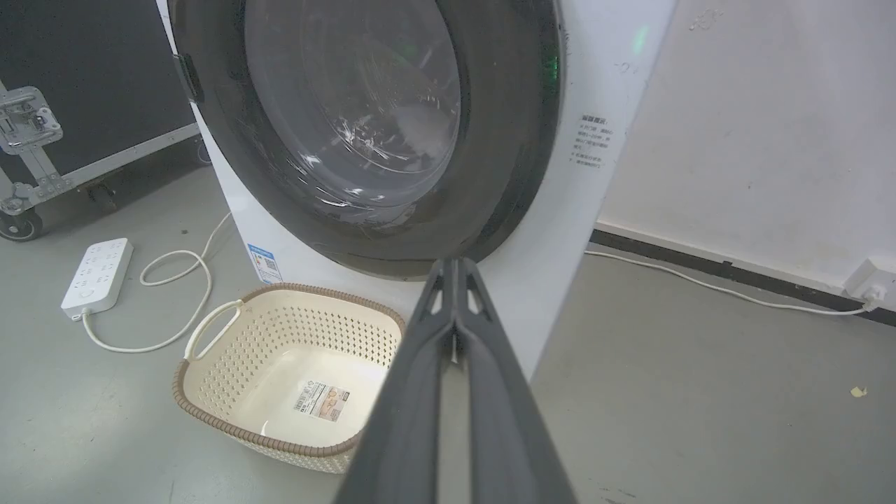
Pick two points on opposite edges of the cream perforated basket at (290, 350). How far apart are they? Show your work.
Physical size ≈ 25.5 cm
Endpoints: (250, 447), (316, 288)
Size in the image = √((316 − 250)² + (447 − 288)²) = 172 px
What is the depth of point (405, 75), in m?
0.38
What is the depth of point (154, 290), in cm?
76.7
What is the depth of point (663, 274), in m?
0.87
